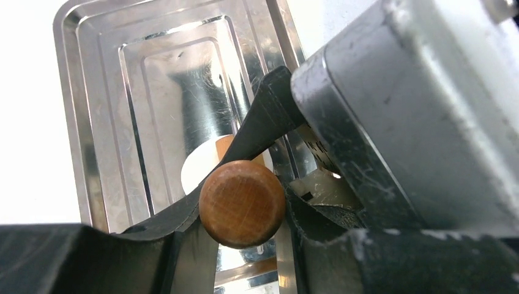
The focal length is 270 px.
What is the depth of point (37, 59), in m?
0.30
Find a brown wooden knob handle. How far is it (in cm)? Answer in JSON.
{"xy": [242, 193], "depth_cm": 9.2}
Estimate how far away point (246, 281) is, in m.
0.25
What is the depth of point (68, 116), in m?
0.29
